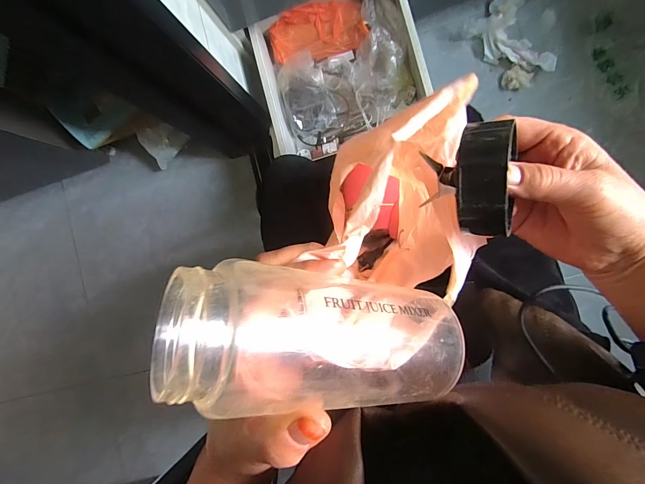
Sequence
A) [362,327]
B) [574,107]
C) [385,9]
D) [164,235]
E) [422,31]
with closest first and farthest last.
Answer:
1. [362,327]
2. [385,9]
3. [574,107]
4. [422,31]
5. [164,235]

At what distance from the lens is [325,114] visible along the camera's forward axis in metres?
0.878

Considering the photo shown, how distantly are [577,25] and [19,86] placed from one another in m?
1.472

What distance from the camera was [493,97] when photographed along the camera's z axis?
3.140 feet

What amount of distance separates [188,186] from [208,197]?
0.080 metres

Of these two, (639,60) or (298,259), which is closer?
(298,259)

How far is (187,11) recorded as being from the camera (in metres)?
0.650

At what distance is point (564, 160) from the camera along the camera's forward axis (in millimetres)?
218

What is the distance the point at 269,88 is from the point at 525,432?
2.899 feet

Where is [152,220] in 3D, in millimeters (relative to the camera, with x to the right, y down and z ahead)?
(-594, -74, 1191)

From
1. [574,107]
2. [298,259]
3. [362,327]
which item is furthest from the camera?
[574,107]

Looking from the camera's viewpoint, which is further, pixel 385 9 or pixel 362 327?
pixel 385 9

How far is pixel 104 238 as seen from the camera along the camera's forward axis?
4.004 feet

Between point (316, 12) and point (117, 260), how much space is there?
1.029 metres

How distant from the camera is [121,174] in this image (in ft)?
3.940

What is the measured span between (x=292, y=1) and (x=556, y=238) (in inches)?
36.63

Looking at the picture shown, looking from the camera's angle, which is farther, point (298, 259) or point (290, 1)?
point (290, 1)

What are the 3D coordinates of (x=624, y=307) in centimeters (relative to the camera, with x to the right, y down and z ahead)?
(22.1, 4.8, 24.2)

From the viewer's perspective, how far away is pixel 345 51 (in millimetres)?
899

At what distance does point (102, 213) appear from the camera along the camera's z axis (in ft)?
4.037

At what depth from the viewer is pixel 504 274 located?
1.263 ft

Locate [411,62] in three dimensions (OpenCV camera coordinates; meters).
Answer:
(0.222, -0.448, 0.833)

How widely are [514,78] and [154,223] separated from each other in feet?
3.986
